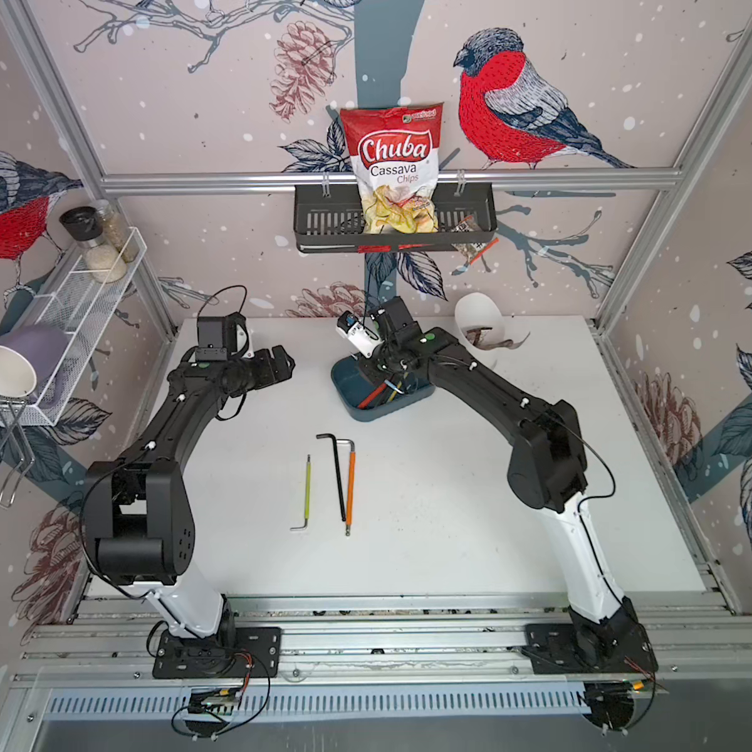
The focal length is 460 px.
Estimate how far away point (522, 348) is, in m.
0.997
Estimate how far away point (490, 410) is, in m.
0.628
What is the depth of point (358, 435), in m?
1.015
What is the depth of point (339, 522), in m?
0.894
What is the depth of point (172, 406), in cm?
58.0
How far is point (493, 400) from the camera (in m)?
0.638
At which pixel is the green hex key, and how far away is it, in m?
(309, 468), 0.966 m
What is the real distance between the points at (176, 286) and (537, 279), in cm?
95.3
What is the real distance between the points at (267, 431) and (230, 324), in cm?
36.1
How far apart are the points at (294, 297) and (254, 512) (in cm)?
57.3
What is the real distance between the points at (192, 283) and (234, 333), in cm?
51.4
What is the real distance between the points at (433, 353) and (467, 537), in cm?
40.3
